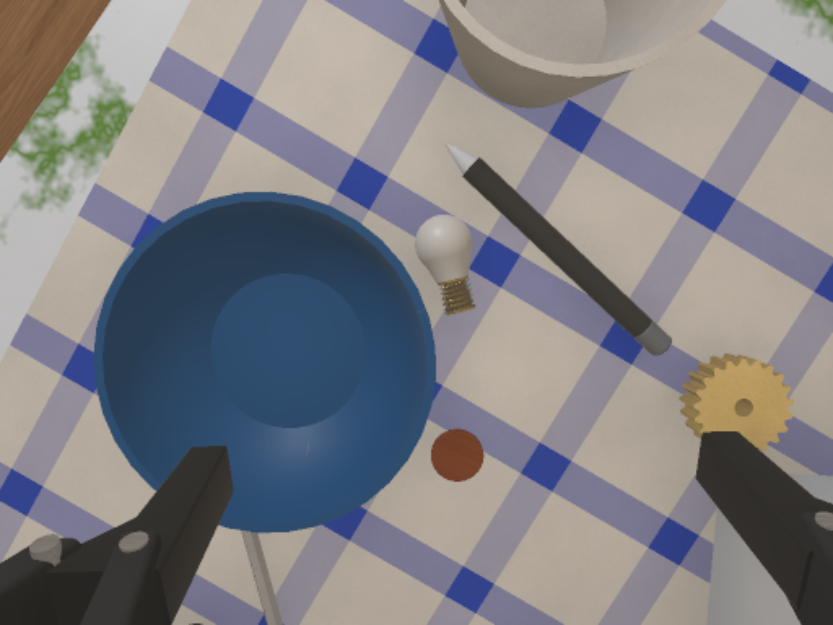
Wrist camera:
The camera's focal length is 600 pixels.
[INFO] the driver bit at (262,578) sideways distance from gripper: 2.8 in to the left
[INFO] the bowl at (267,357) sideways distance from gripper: 2.6 in to the left
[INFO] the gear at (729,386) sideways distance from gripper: 4.0 in to the right
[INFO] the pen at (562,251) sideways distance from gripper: 1.7 in to the right
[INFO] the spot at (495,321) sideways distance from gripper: 0.8 in to the right
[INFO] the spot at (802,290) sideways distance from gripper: 5.3 in to the right
